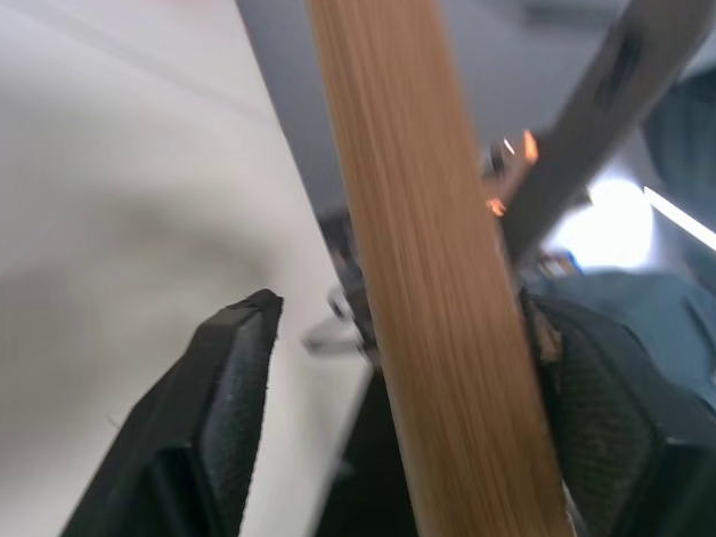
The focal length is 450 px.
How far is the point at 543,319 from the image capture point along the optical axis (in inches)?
3.43

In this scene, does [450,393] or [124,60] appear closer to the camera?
[450,393]

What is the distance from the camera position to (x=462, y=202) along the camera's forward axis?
88mm

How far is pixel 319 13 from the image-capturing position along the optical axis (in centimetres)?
9.8

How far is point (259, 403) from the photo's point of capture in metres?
0.088

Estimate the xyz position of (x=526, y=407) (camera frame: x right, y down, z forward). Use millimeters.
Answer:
(29, 24, 78)

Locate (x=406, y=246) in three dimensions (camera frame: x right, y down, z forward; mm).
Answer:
(9, -4, 87)

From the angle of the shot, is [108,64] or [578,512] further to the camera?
[108,64]

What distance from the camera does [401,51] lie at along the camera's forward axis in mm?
93

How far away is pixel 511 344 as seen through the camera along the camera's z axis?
0.080 m

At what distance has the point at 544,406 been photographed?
3.19 inches

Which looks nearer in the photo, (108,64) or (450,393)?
(450,393)

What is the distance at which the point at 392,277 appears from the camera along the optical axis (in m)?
0.087

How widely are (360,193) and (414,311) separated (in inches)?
1.05

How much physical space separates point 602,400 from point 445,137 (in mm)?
56

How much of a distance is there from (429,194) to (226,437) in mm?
57

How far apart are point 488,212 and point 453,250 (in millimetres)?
10

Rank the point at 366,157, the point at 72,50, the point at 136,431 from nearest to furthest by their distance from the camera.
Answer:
the point at 136,431 → the point at 366,157 → the point at 72,50

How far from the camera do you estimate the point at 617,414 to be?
64mm

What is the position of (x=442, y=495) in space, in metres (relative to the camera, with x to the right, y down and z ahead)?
(0.015, 0.040, 0.078)

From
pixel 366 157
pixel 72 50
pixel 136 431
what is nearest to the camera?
pixel 136 431

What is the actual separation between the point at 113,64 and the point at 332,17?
31.0 centimetres
